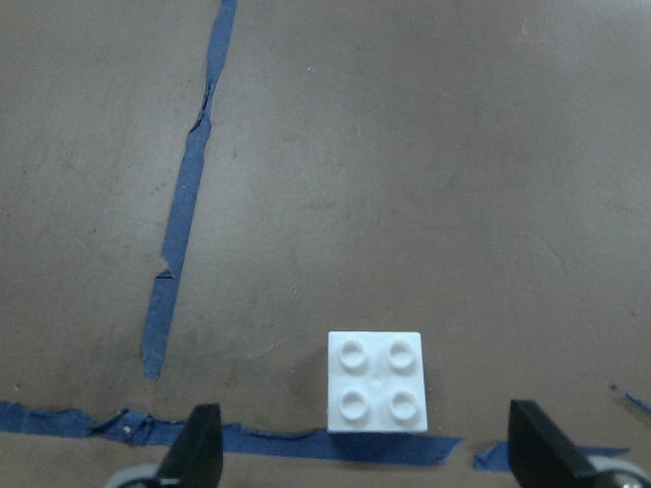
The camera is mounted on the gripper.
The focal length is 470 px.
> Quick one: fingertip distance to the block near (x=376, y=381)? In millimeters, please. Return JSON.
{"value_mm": 16}
